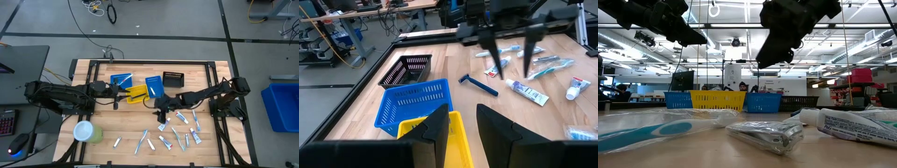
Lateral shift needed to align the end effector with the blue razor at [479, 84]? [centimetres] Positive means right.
+6.7
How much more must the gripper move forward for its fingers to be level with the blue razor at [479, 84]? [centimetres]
28.3
